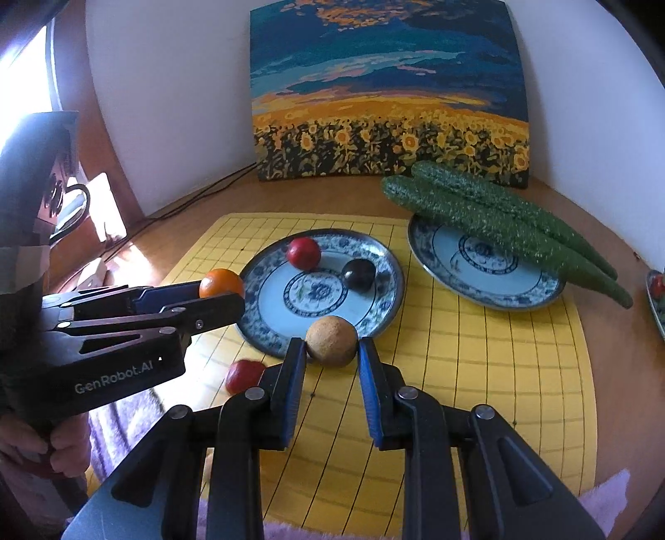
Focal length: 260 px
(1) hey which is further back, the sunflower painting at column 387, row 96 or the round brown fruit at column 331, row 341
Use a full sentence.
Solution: Comparing how far the sunflower painting at column 387, row 96 and the round brown fruit at column 331, row 341 are from the camera, the farther is the sunflower painting.
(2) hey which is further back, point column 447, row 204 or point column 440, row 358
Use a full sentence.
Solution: Comparing how far point column 447, row 204 and point column 440, row 358 are from the camera, the farther is point column 447, row 204.
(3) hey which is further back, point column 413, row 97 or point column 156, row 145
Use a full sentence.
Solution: Comparing how far point column 413, row 97 and point column 156, row 145 are from the camera, the farther is point column 156, row 145.
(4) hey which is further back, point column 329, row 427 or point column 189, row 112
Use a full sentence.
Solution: Comparing how far point column 329, row 427 and point column 189, row 112 are from the camera, the farther is point column 189, row 112.
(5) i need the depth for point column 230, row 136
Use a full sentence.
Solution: From the lens, point column 230, row 136 is about 17.6 inches away.
